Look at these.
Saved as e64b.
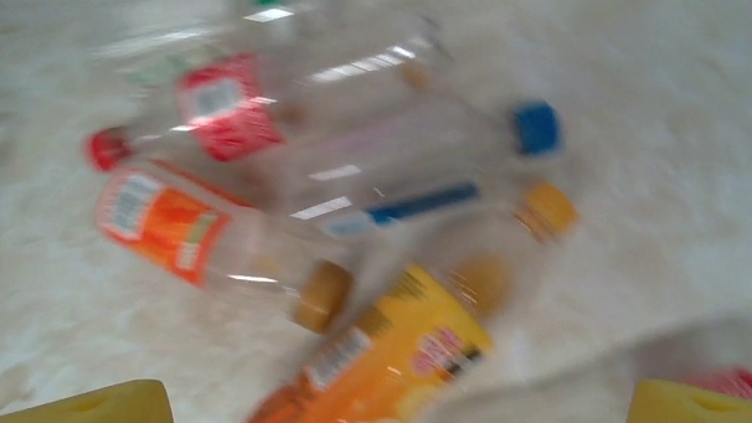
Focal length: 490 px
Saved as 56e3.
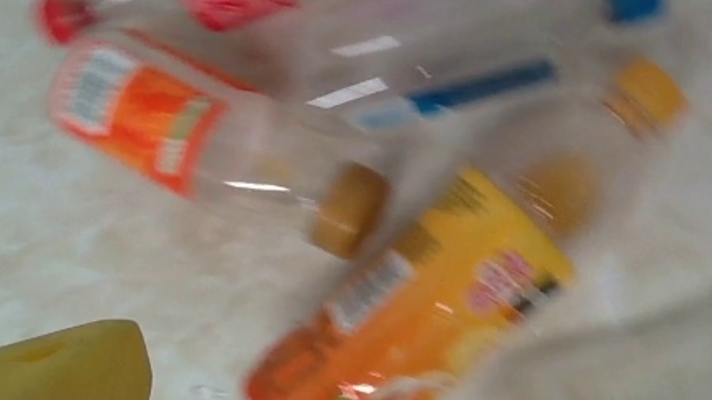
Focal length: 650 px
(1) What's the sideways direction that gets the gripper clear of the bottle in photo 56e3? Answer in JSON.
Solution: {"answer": "right"}
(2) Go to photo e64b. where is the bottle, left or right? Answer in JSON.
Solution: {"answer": "left"}
